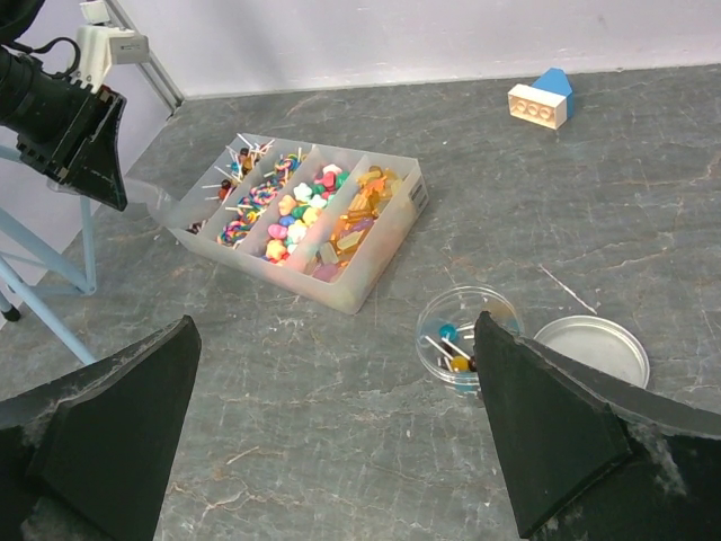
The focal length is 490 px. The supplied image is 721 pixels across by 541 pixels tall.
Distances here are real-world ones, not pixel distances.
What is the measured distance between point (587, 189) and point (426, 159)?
0.612 feet

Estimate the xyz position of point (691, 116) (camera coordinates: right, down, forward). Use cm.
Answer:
(33.5, -15.6, 50.5)

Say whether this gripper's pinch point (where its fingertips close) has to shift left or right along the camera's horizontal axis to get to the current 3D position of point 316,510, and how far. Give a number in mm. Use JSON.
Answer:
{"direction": "left", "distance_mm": 28}

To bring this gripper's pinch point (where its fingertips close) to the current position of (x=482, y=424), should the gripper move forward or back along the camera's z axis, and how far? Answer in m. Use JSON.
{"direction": "forward", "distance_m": 0.240}

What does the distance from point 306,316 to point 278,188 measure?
17.5 centimetres

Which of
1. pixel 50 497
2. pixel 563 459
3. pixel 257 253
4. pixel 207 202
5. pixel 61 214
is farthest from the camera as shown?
pixel 61 214

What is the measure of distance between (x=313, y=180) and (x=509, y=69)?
303mm

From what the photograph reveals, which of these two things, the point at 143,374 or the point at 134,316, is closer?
the point at 143,374

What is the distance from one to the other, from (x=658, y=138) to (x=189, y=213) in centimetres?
54.2

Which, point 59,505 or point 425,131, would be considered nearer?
point 59,505

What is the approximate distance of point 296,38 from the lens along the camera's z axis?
75.1 centimetres

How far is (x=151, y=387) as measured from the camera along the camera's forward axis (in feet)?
0.358

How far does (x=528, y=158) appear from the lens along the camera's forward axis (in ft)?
1.780

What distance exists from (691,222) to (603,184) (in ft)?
0.280

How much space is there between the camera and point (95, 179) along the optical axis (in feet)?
1.507

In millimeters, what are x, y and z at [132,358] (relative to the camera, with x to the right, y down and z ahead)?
(-49, 19, 103)

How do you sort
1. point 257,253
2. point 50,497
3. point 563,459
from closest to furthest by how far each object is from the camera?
point 50,497 < point 563,459 < point 257,253

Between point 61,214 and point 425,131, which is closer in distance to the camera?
point 425,131

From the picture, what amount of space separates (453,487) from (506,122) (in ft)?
1.375

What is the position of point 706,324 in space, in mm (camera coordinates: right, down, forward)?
(265, 41, 381)

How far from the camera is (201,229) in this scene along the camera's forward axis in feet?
1.873

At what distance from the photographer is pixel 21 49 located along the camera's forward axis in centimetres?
39.4

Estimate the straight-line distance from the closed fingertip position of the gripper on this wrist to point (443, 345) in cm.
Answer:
30.1

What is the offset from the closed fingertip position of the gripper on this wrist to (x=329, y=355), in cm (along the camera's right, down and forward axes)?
(-2.3, 6.5, 32.4)

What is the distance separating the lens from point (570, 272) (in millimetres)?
444

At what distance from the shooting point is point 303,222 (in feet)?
1.794

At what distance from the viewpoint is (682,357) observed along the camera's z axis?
0.372 metres
